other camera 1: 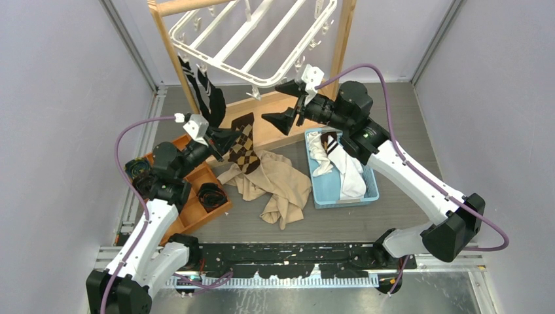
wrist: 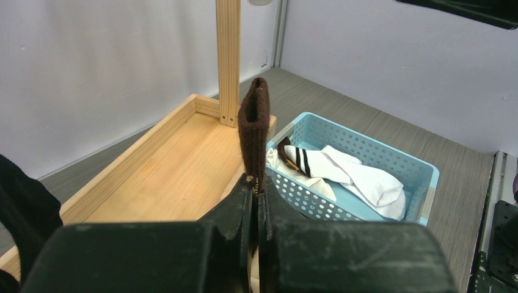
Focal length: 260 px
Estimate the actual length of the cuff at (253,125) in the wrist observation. It's 0.048 meters long.
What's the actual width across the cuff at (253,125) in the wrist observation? Best guess: 0.012 meters.
